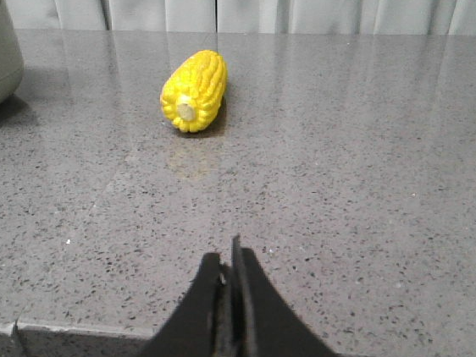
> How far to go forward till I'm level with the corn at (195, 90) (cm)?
24.7 cm
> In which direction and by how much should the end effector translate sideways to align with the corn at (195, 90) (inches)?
Left: 1.1 in
